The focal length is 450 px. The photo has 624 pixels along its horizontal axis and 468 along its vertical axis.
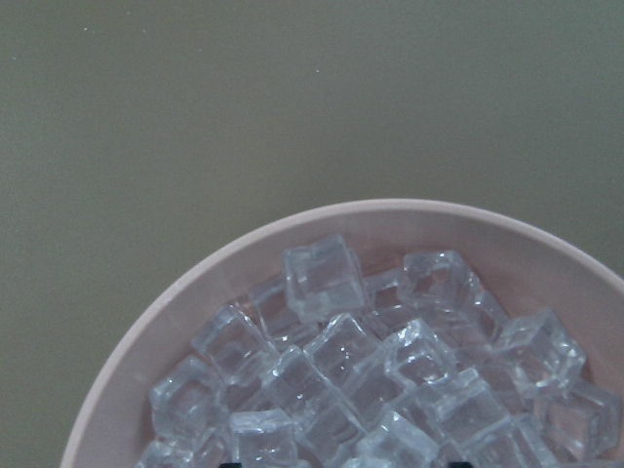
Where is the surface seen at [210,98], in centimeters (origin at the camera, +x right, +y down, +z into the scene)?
(-5.5, -7.4, 24.5)

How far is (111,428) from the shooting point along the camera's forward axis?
142 millimetres

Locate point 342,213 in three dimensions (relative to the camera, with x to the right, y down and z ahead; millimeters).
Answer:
(9, -7, 136)

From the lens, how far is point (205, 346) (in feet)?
0.561

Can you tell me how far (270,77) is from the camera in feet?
0.805

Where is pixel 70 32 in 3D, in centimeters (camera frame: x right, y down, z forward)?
(-13.5, -11.4, 25.2)

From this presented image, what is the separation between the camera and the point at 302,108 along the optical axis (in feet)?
0.795

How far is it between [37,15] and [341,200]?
0.202 meters

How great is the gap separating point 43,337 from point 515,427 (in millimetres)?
221

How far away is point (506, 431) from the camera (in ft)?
0.527

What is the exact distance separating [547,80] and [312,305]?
0.606 ft

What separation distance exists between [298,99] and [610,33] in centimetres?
17.2

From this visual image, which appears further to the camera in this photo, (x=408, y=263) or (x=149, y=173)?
(x=149, y=173)

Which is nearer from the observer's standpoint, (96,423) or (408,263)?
(96,423)

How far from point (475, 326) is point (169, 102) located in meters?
0.190

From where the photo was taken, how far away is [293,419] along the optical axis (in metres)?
0.171

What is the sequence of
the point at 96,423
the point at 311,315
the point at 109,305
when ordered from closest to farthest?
the point at 96,423
the point at 311,315
the point at 109,305

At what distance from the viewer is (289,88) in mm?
244

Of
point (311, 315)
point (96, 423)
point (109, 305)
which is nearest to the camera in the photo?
point (96, 423)

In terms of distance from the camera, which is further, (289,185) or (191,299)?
(289,185)

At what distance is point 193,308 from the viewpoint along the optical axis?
0.488 ft

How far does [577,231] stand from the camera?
0.753 ft

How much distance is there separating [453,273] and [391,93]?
11.7 cm
